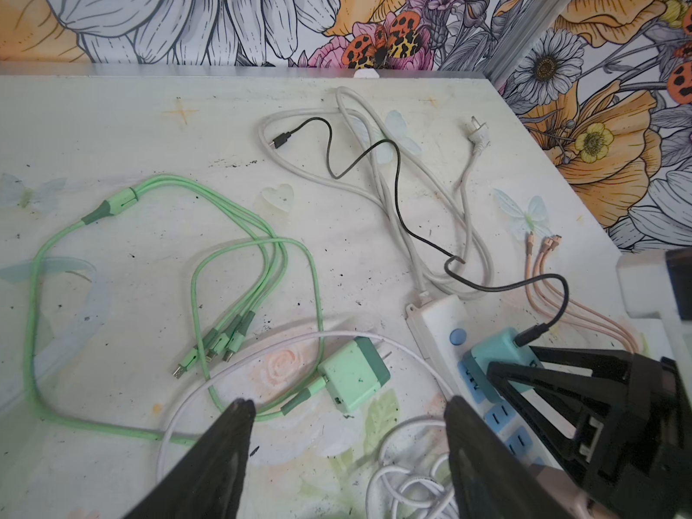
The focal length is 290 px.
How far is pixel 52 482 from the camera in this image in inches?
6.91

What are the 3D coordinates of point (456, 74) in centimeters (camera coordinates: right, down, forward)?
(22.5, -35.2, 57.7)

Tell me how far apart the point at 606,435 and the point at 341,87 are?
0.44 meters

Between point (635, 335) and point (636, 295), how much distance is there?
0.35m

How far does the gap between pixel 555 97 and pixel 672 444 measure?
622mm

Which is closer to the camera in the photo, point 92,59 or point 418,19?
point 92,59

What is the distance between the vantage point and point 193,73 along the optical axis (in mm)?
351

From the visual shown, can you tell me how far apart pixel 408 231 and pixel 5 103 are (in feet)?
1.29

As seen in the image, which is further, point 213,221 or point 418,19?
point 418,19

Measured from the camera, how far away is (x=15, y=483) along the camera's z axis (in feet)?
0.56

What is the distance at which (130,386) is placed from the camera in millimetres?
204

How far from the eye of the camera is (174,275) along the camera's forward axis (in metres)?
0.24

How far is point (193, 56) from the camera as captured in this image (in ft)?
1.18

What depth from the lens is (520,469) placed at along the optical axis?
67 mm

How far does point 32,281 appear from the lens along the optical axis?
0.677 feet

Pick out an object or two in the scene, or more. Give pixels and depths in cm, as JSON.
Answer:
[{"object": "green charger", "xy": [350, 373], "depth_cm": 22.8}, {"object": "loose wall plug", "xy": [480, 135], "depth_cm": 44.5}]

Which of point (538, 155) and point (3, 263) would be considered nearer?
point (3, 263)

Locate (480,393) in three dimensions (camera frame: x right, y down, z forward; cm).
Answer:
(11.7, 10.9, 25.6)
